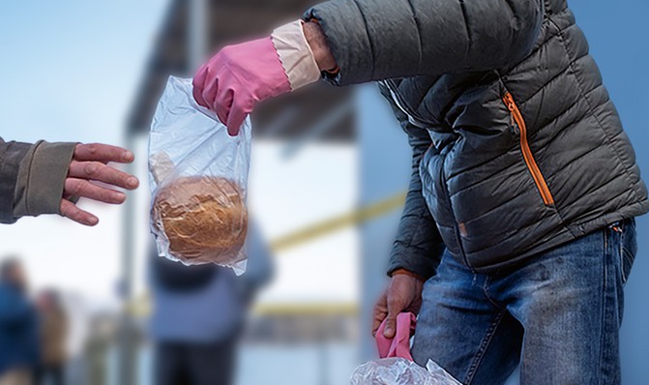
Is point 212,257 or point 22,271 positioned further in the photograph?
point 22,271

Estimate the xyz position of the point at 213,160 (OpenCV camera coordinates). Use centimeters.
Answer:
(-13, -4, 103)

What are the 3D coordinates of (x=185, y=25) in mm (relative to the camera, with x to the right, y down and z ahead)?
(-816, -979, 5071)

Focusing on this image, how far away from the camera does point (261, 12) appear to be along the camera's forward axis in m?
5.38

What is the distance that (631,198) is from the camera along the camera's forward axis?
3.39ft

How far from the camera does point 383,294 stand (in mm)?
1303

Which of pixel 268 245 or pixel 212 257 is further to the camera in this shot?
pixel 268 245

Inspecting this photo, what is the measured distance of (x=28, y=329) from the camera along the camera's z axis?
4.96 m

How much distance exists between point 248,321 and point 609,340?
8.22 ft

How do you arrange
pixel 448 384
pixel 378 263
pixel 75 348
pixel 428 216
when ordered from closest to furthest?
pixel 448 384 < pixel 428 216 < pixel 378 263 < pixel 75 348

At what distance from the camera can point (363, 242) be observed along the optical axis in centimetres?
457

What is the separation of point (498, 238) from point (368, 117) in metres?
3.61

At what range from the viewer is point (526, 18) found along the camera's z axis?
882mm

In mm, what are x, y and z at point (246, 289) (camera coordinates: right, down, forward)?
(-299, 370, 3341)

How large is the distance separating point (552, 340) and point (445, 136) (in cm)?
27

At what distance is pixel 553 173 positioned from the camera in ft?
3.31

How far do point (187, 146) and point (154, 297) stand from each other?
234 cm

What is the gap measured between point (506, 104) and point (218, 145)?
13.2 inches

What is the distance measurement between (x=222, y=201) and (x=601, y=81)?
0.48m

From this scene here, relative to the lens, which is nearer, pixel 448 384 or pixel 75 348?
pixel 448 384

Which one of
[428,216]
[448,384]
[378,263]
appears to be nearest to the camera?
[448,384]

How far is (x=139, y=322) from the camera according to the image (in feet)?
18.1

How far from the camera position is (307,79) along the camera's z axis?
83cm
